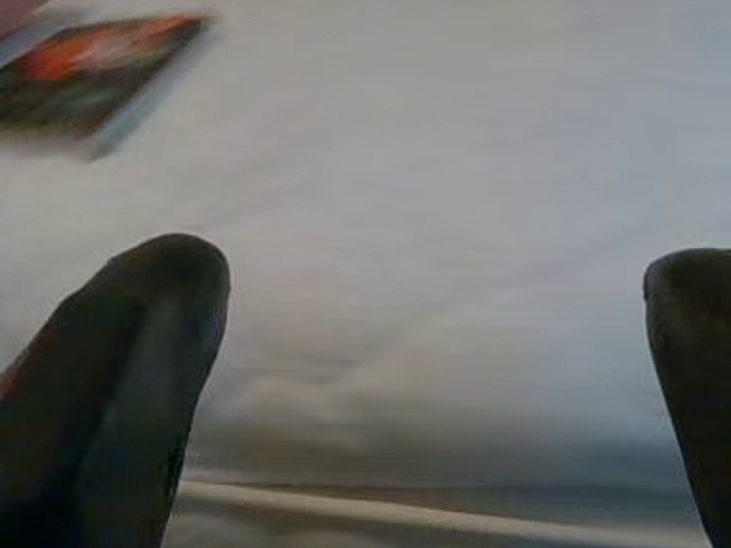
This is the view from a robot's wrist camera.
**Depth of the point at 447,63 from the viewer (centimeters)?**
It's roughly 56.1 cm from the lens.

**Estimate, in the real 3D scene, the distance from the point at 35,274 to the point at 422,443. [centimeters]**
23.4 cm

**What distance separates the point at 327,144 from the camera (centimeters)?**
49.1 cm or so.

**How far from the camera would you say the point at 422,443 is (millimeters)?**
375 mm or so.

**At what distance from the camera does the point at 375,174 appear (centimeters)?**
Approximately 46.1 cm.

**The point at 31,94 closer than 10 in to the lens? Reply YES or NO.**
NO

